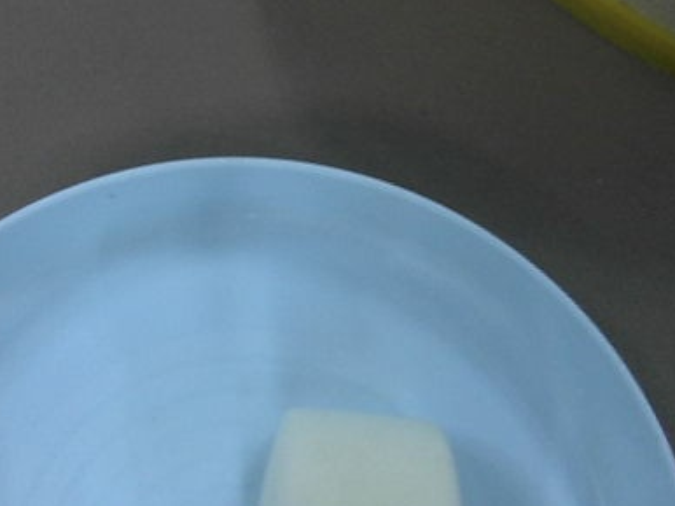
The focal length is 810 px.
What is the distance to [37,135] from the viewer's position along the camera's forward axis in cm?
17.8

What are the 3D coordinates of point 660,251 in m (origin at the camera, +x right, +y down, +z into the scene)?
(0.076, -0.001, 0.196)

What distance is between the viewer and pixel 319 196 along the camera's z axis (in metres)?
0.173

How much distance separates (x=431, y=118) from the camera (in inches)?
7.42

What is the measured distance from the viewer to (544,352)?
0.180 m

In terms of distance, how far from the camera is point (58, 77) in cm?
17.8

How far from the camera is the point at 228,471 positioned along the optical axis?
0.178 m

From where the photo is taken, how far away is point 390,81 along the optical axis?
18.7 cm

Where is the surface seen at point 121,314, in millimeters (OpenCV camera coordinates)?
(-46, 13, 173)

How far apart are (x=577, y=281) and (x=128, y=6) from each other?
0.121 meters

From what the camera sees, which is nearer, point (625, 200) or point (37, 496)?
point (37, 496)

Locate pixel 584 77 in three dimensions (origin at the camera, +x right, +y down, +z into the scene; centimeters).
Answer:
(5.8, -4.1, 19.3)

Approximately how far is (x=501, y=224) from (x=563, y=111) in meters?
0.031

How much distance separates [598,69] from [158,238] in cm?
10.9

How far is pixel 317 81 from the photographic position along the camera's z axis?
185 mm

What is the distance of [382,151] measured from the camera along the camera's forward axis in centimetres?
18.7

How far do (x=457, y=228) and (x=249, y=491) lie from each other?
0.073 meters

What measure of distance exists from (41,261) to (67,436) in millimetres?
38

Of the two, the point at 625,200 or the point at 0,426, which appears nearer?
the point at 0,426

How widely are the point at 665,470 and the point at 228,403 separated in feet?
0.311

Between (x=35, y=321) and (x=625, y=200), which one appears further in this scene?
(x=625, y=200)
